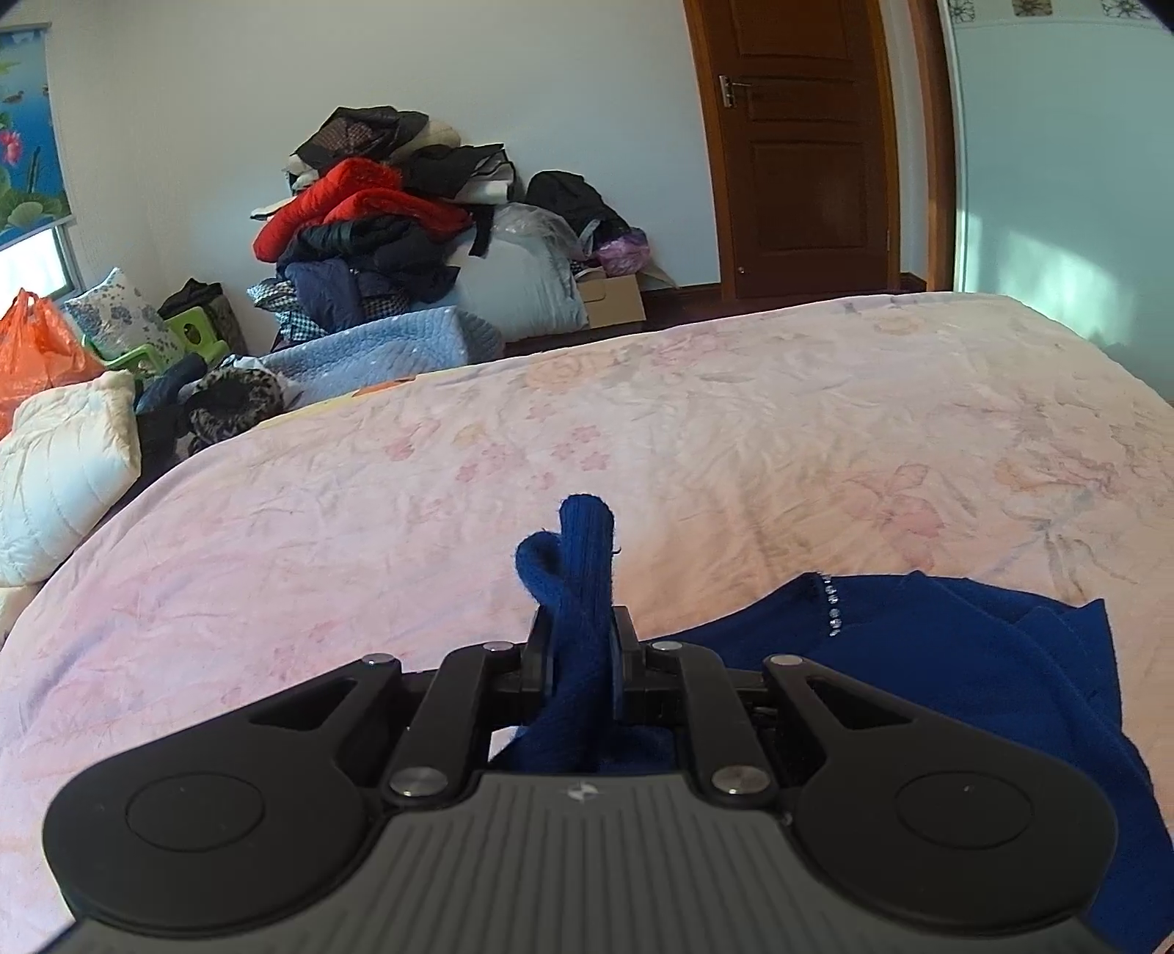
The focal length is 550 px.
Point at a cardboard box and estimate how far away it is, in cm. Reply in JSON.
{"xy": [613, 298], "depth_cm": 182.9}
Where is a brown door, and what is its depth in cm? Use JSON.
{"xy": [808, 140], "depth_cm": 182.1}
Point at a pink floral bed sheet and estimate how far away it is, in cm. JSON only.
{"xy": [441, 478], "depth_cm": 43.8}
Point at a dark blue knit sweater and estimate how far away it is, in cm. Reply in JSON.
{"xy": [918, 661], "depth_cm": 22.0}
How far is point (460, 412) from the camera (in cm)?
52.5
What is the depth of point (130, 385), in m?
0.586
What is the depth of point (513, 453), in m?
0.452
